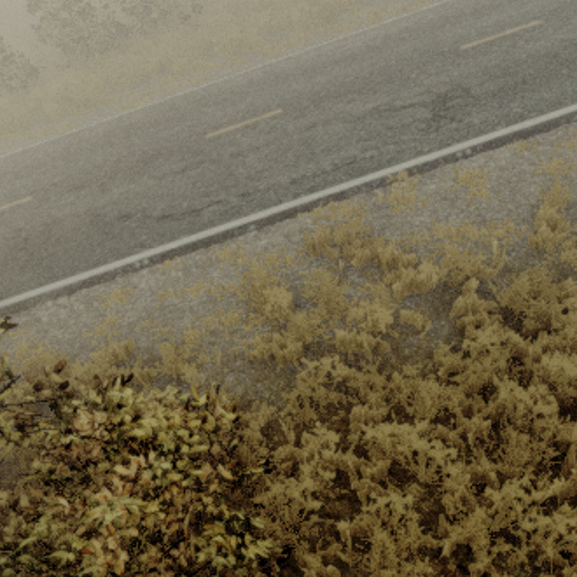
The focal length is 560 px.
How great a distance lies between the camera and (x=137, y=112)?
1511 centimetres

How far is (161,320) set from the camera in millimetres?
8425

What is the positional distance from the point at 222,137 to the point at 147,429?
9.63 meters

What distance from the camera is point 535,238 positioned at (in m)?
8.44

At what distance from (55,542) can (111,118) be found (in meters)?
13.5

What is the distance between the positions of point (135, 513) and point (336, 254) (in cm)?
595

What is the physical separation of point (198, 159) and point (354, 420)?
7269mm

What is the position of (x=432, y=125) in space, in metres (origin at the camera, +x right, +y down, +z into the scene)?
(2.50, -2.90, 11.47)

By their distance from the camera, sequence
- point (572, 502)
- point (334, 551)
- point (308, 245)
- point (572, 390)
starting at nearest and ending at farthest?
point (334, 551)
point (572, 502)
point (572, 390)
point (308, 245)

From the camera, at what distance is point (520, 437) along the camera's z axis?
5.73 meters

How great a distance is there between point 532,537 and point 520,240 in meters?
4.60

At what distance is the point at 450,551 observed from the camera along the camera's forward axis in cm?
535

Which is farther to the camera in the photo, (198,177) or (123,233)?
(198,177)

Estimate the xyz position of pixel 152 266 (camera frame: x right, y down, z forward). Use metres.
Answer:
(-2.37, -0.36, 9.56)

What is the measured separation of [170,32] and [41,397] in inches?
621

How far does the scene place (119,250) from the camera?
985cm

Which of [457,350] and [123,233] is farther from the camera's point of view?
[123,233]

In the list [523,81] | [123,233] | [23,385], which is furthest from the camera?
[523,81]

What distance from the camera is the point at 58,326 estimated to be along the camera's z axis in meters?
8.68

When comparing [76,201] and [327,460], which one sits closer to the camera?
[327,460]

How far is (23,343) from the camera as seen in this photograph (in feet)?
26.7

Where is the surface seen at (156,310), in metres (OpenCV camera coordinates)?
(-2.11, 0.35, 8.65)

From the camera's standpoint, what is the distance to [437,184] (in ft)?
33.5
